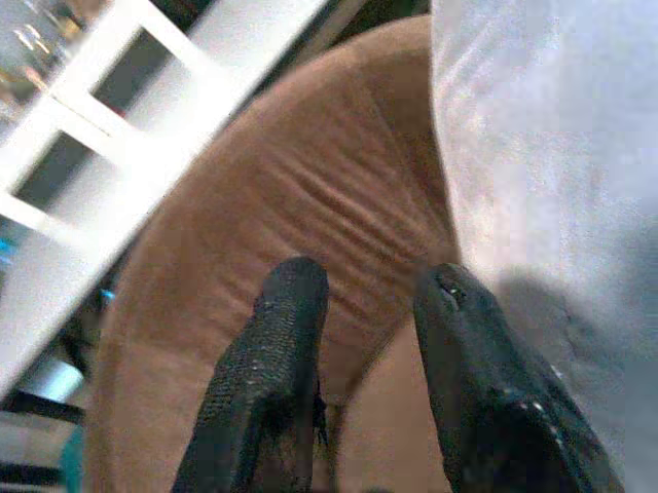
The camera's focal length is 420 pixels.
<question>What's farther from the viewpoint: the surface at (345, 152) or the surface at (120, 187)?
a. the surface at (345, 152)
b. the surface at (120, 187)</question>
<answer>b. the surface at (120, 187)</answer>
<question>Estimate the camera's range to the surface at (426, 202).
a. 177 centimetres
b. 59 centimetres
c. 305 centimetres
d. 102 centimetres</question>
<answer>b. 59 centimetres</answer>
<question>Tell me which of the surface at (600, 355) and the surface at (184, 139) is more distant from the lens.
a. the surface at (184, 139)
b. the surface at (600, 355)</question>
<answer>a. the surface at (184, 139)</answer>
